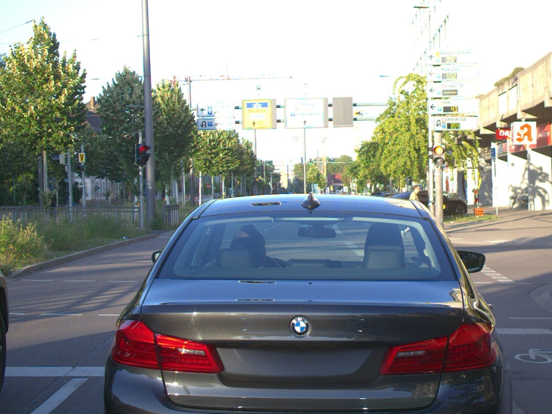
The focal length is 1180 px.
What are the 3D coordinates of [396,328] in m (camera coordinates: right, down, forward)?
(0.46, 0.46, 4.53)

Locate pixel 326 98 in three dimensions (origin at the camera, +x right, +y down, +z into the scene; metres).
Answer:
(3.21, -6.87, 74.91)

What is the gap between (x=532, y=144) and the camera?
64080mm

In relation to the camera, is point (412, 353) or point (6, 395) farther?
point (6, 395)

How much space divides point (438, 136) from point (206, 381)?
153ft

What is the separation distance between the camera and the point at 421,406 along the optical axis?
4.58 m

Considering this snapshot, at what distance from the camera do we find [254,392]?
15.4 feet

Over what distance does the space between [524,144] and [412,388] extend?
209 feet

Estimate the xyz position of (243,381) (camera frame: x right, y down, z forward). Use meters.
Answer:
(-0.12, 0.66, 4.50)

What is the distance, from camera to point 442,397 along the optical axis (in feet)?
15.0

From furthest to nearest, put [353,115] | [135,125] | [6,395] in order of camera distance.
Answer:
[353,115], [135,125], [6,395]

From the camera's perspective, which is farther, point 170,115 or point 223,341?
point 170,115

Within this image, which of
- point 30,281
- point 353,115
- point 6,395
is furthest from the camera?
point 353,115

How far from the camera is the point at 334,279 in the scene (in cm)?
510

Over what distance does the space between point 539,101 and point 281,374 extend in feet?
164

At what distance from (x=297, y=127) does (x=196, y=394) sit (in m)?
70.4

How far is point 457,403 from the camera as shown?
4566 mm

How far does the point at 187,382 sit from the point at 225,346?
20 centimetres

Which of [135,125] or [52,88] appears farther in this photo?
[135,125]

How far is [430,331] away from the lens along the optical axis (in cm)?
455

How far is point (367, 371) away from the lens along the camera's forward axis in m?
4.59

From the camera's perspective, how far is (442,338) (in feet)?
15.1

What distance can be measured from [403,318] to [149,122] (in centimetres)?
4736
